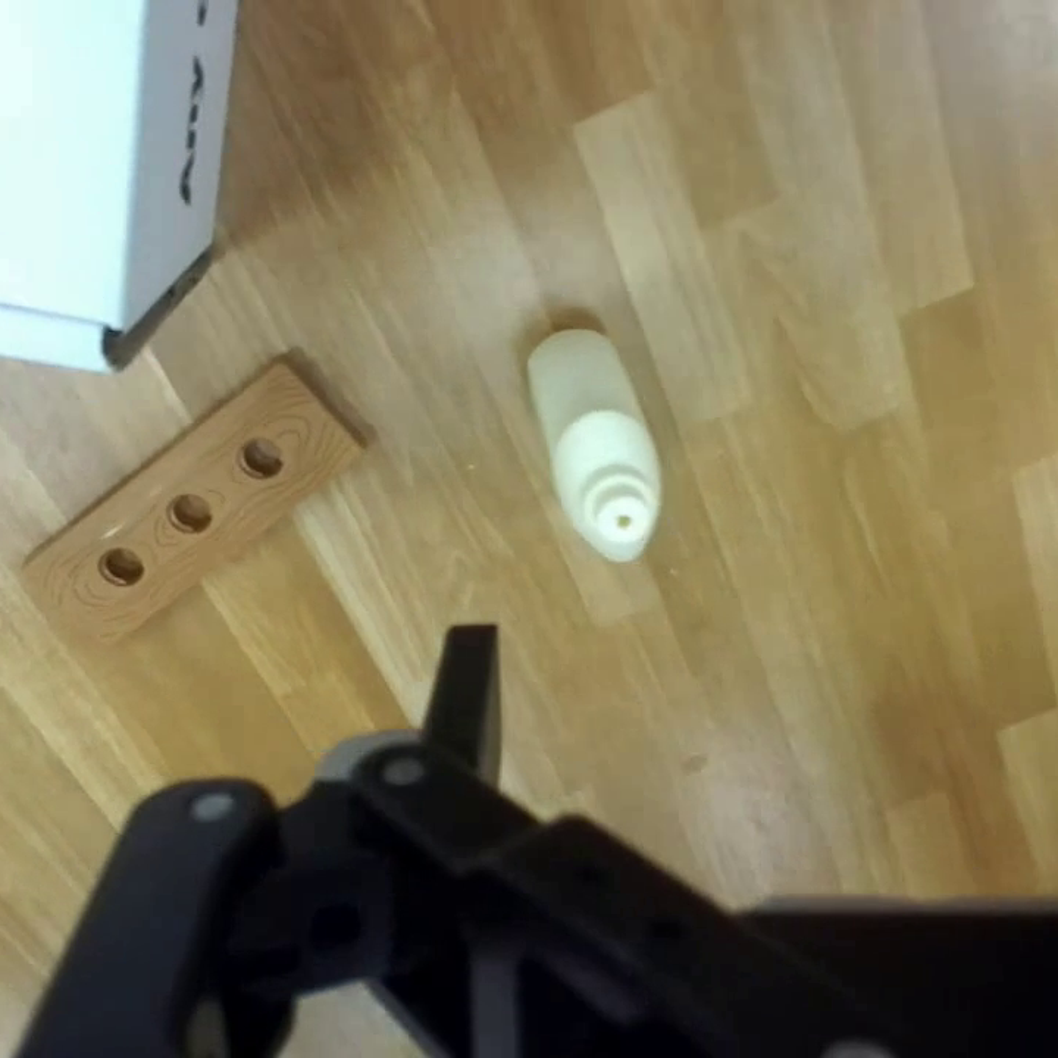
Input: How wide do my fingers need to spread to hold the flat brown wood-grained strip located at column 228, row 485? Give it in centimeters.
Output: 4.1
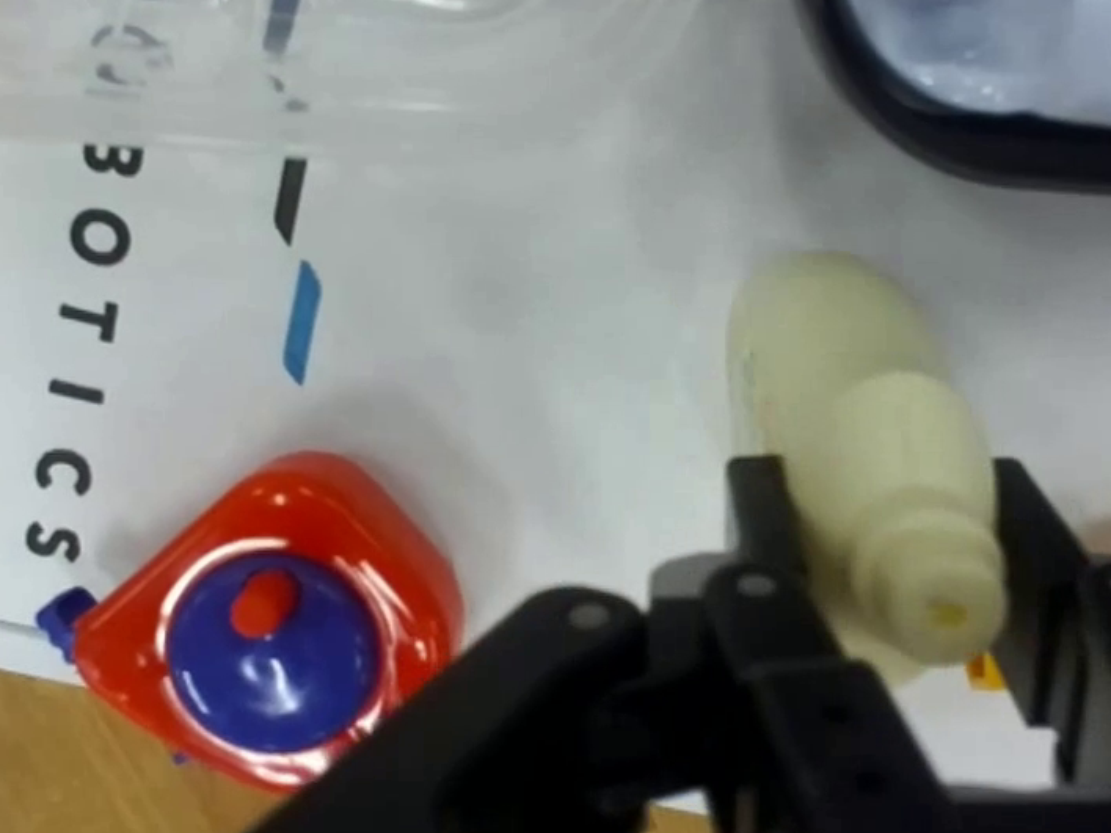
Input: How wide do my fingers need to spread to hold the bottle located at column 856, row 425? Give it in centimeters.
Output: 2.7
